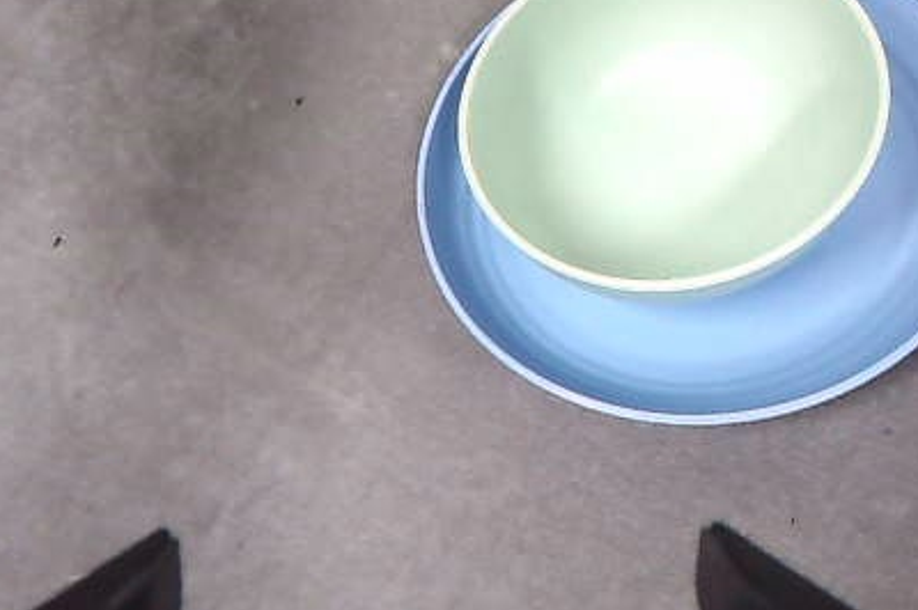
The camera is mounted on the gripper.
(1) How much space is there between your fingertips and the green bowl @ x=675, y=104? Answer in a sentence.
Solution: The separation between the fingertips and the green bowl measures 31.4 cm.
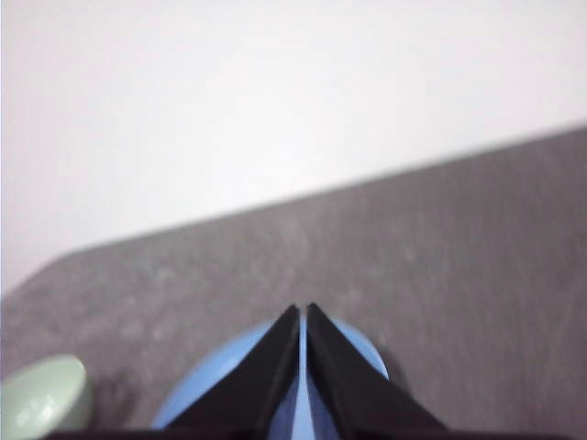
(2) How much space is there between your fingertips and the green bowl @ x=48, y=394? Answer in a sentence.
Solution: The separation between the fingertips and the green bowl measures 44.1 cm.
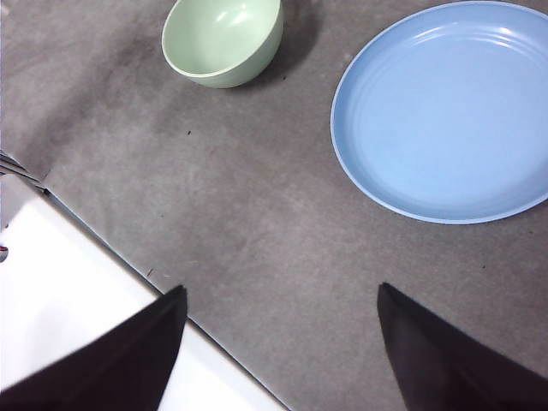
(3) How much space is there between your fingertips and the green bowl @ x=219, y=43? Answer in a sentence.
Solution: The separation between the fingertips and the green bowl measures 40.7 cm.
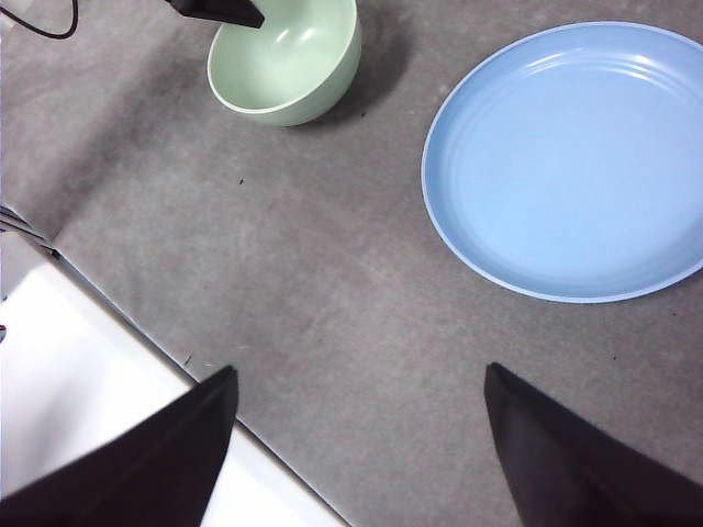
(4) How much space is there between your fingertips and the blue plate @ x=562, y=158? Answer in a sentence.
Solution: The separation between the fingertips and the blue plate measures 28.0 cm.
